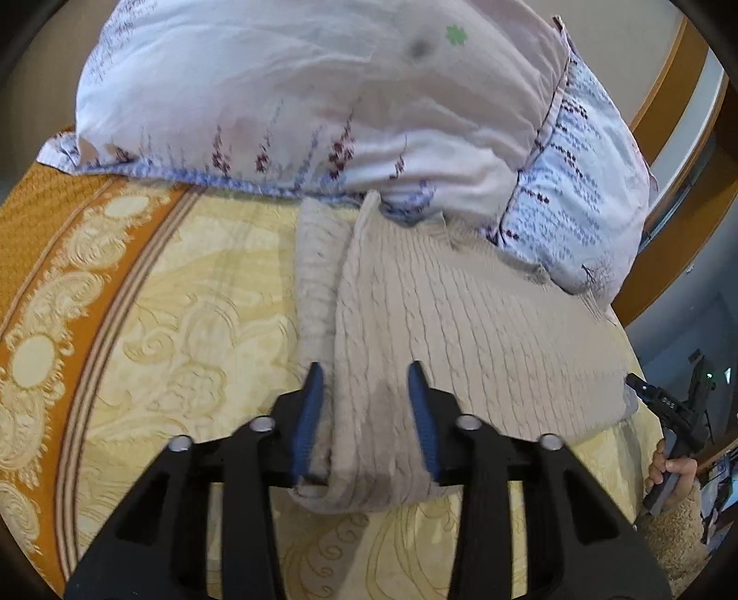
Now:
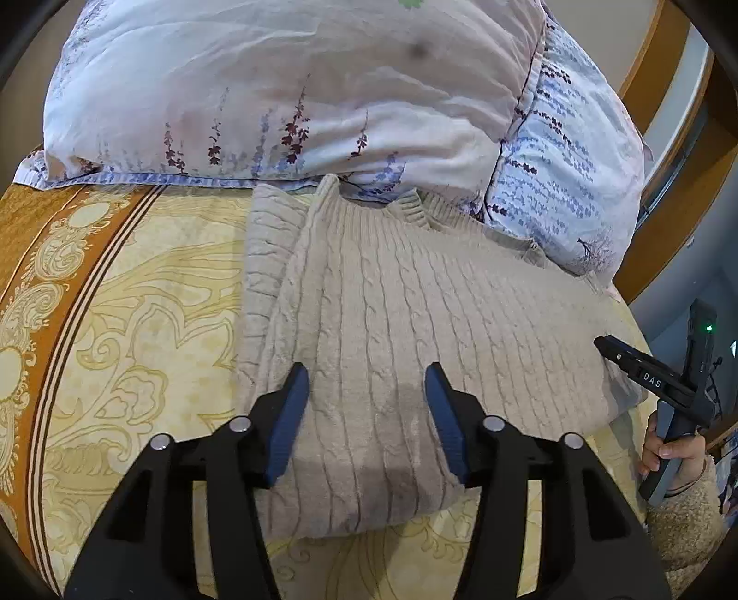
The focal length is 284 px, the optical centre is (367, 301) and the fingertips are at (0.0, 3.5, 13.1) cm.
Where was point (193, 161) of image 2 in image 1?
[239, 166]
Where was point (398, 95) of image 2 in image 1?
[435, 124]
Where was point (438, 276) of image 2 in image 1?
[460, 290]
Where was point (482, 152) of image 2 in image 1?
[502, 181]
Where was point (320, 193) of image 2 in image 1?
[366, 210]
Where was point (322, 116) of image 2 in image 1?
[366, 138]
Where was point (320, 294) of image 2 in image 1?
[370, 299]
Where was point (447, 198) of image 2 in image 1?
[468, 222]
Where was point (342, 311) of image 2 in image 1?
[388, 314]
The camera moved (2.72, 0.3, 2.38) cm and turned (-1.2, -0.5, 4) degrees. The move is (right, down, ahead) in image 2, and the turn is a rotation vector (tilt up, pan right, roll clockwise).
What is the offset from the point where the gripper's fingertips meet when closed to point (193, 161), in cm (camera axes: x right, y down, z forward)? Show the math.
Match in image 1: (239, 166)
Lens distortion: too large to triangulate
Depth by eye: about 18.1 cm
Right of the camera: about -14.4 cm
Down from the camera: about -11.5 cm
From the fingertips = (right, down, depth) - fingertips = (-14.4, -11.5, 18.1) - (0.0, 3.5, 13.1) = (-14.4, -15.0, 5.0) cm
Would the fingertips close on that exact spot? no
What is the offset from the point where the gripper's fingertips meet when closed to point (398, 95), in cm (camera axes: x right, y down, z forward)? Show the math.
Match in image 1: (435, 124)
Lens distortion: too large to triangulate
Depth by eye: about 19.8 cm
Right of the camera: about 2.7 cm
Down from the camera: about -17.9 cm
From the fingertips = (right, down, depth) - fingertips = (2.7, -17.9, 19.8) - (0.0, 3.5, 13.1) = (2.7, -21.4, 6.7) cm
Would the fingertips close on that exact spot? no
